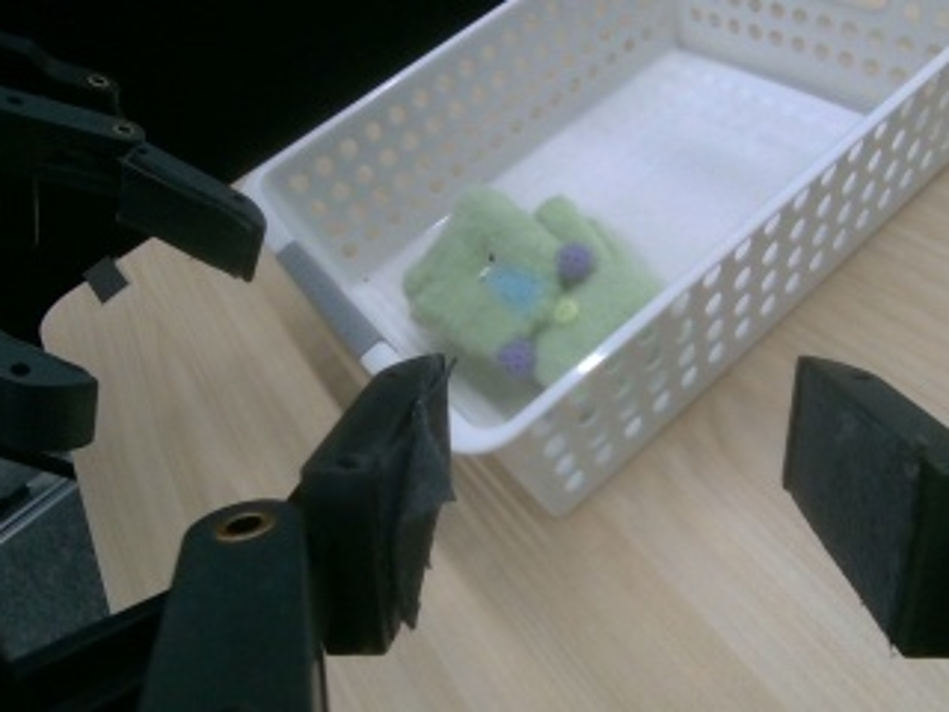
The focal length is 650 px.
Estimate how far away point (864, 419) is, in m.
0.081
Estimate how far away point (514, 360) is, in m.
0.260
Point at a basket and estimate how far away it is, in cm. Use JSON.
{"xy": [742, 126], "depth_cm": 35.5}
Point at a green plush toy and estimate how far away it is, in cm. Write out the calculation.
Location: (526, 286)
Edge pixels: (461, 354), (580, 218)
Span in the image = sqrt((580 - 461)**2 + (354 - 218)**2) = 181 px
Actual span ~ 8.0 cm
Distance from the camera = focal length * actual span / span in the image = 650 * 8.0 / 181 = 28.7 cm
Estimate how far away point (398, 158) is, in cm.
34.3
